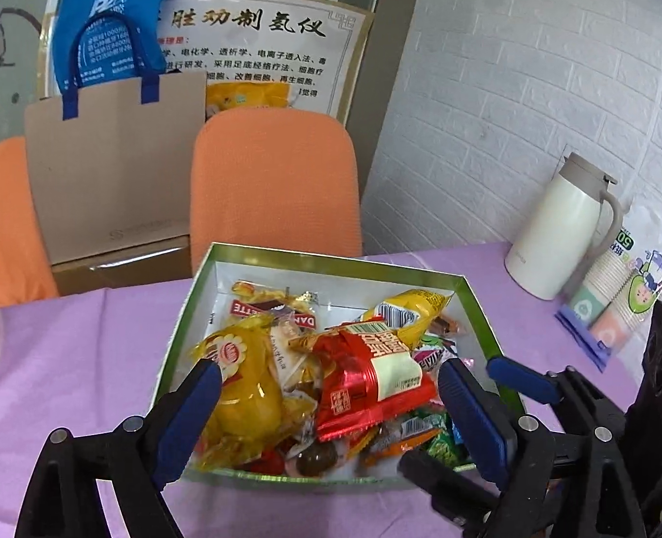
Seen from the camera, point <493, 144> lies at a depth of 58 cm.
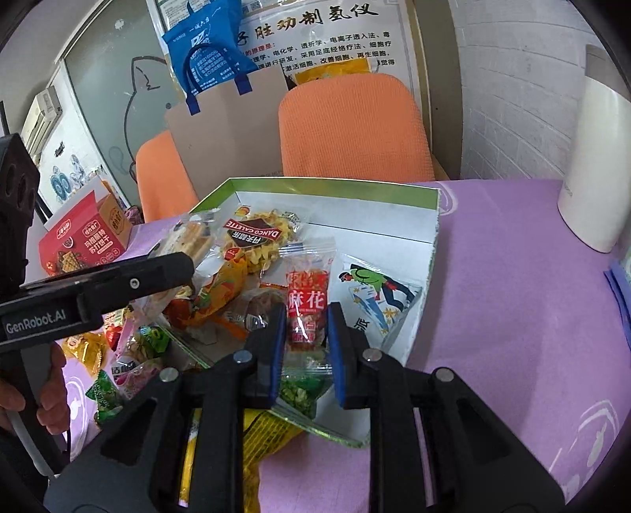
Seen from the camera, point <350, 227> lies at a depth of 28 cm.
